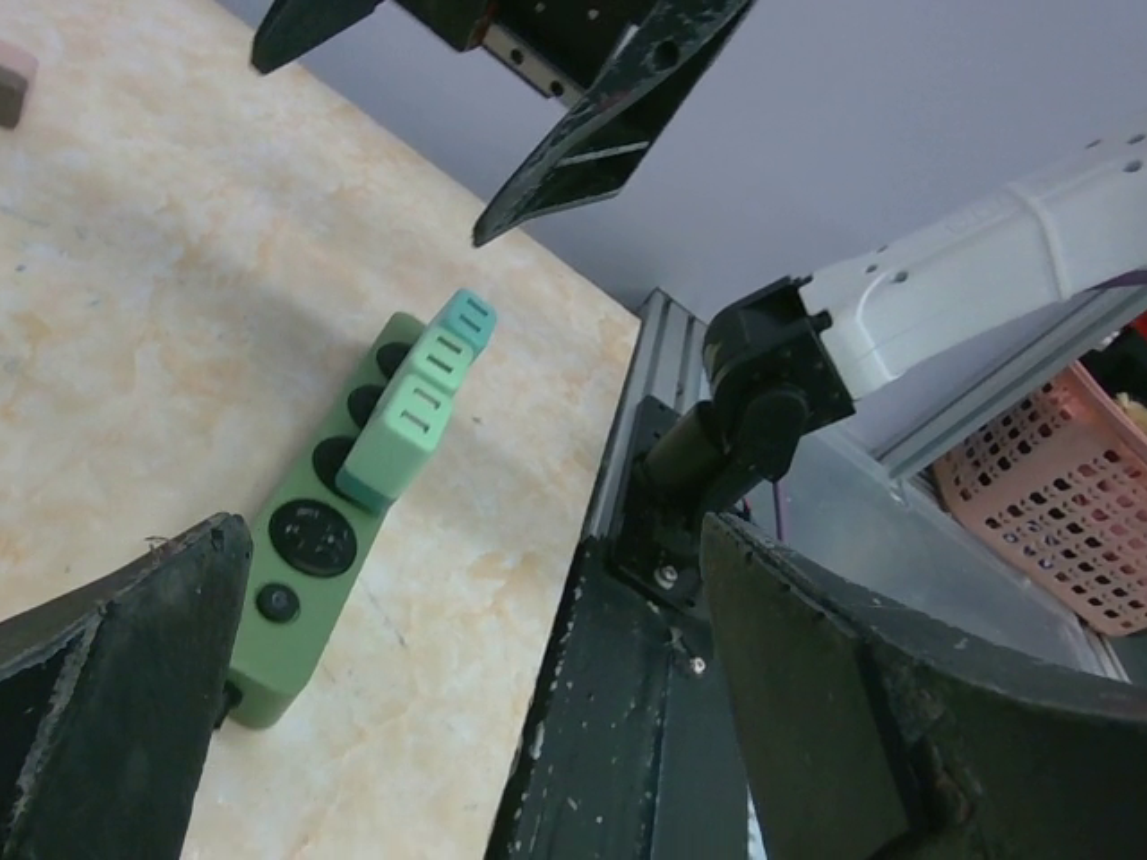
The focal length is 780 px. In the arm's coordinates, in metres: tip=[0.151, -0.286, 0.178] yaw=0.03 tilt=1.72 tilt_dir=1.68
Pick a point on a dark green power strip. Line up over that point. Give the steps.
Dark green power strip: pixel (314, 529)
Going straight down, the gripper lands at: (221, 842)
Offset right in the picture ≈ 0.001 m
Offset up in the picture ≈ 0.108 m
Picture right, in the arm's axes = (cos(yaw), sin(yaw)) = (cos(0.03), sin(0.03)) = (1.000, 0.030)
Picture up, in the arm's axes = (-sin(yaw), cos(yaw)) = (-0.030, 1.000)
Move = offset right · picture right + offset up · picture up = 0.001 · (1.000, 0.030) + 0.108 · (-0.030, 1.000) = (-0.002, 0.108) m
Target = tip + move = (0.151, -0.286) + (-0.002, 0.108) = (0.149, -0.178) m
Length of the move = √((-0.002)² + 0.108²) = 0.108 m
Lined up before the move (within 0.02 m)? 0.108 ≥ 0.02, so no
